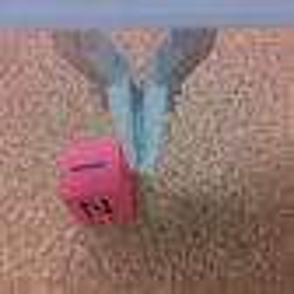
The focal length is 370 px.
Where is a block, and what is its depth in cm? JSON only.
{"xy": [96, 183], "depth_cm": 19.9}
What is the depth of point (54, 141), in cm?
26.4
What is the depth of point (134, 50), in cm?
30.2
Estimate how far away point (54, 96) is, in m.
0.29
